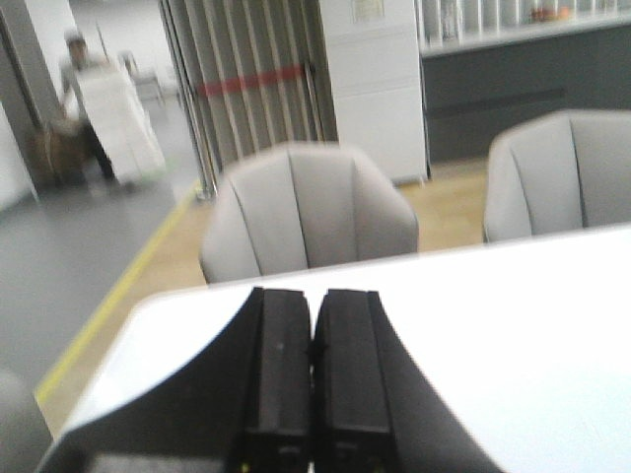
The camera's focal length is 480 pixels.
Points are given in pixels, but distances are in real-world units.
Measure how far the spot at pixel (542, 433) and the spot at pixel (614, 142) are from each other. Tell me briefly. That's roughly 30.3 in.
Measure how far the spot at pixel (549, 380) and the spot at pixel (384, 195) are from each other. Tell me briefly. That's roughly 23.9 in.
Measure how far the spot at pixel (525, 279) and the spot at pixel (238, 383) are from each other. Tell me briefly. That's roughly 31.0 in.
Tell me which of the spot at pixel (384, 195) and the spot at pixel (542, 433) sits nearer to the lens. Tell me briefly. The spot at pixel (542, 433) is closest.
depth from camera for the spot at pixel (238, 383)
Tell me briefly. Looks like 3.0 in.
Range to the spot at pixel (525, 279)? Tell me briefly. Roughly 30.7 in from the viewpoint.
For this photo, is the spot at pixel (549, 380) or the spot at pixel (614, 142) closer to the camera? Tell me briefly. The spot at pixel (549, 380) is in front.
